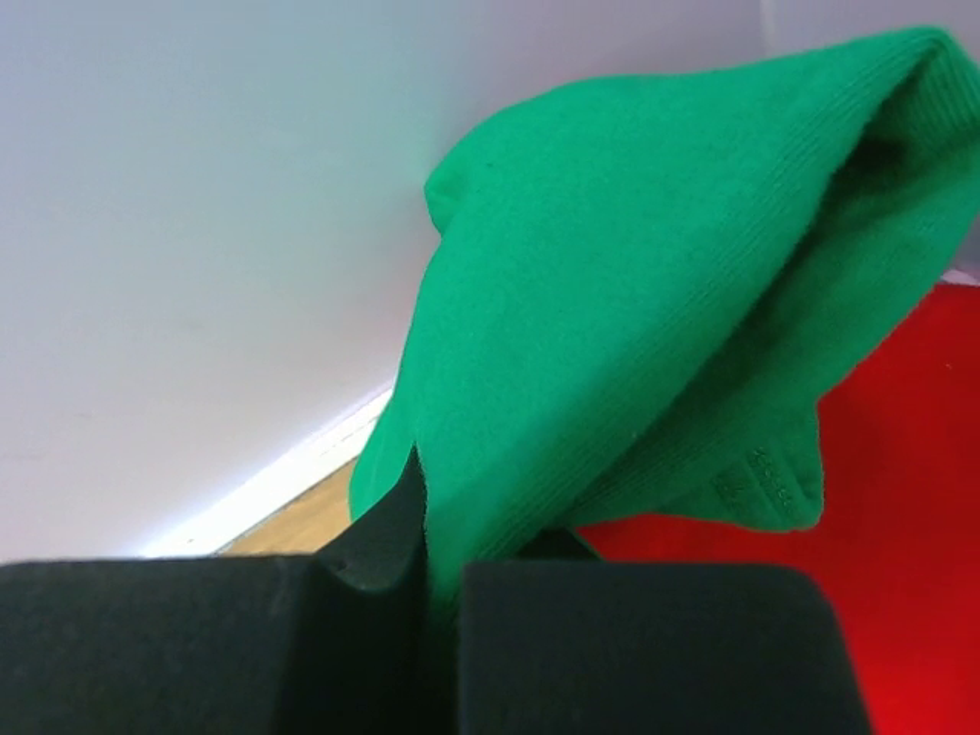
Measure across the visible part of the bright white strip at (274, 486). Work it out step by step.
True size ≈ 3.1 cm
Edge pixels: (263, 469), (285, 503)
Size in the image = √((285 − 263)² + (503 − 469)²) = 40 px
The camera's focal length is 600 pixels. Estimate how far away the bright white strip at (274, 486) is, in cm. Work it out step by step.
Distance = focal length × true size ÷ size in the image = 600 × 3.1 ÷ 40 = 46.5 cm
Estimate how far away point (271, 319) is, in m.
0.31
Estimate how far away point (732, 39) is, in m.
0.28
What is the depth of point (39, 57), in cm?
16.3
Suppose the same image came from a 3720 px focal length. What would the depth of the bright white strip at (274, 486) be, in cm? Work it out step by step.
Distance = focal length × true size ÷ size in the image = 3720 × 3.1 ÷ 40 = 288.3 cm
